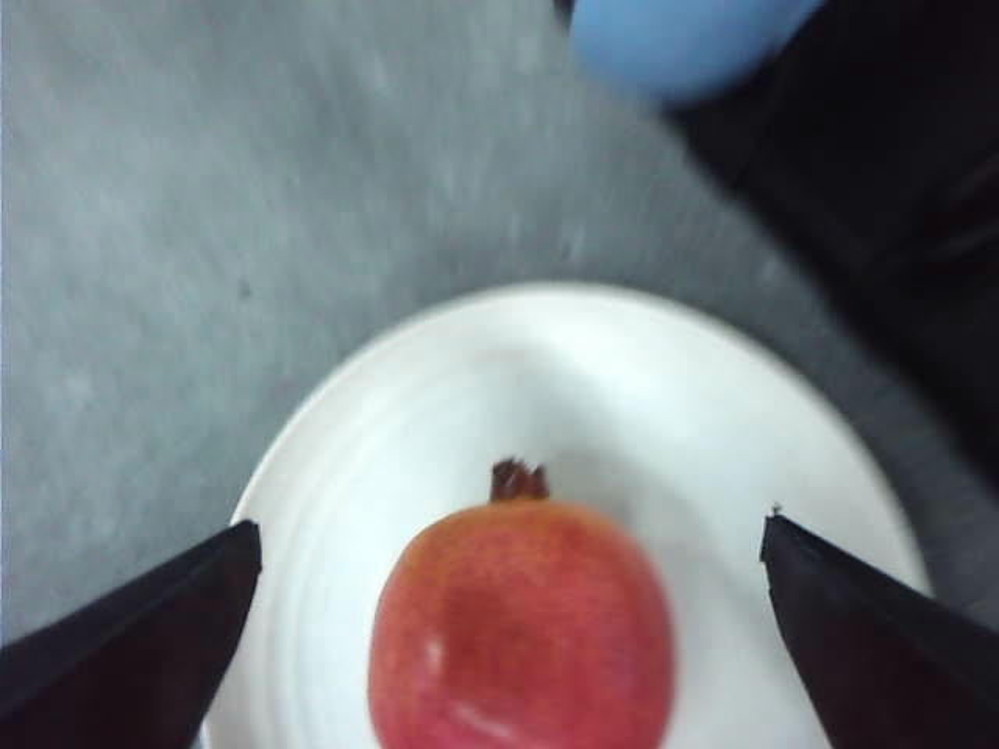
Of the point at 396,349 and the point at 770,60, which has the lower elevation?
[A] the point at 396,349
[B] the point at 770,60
A
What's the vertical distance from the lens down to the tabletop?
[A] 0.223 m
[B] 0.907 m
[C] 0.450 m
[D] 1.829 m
A
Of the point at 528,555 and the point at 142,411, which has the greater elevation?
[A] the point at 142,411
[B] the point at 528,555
B
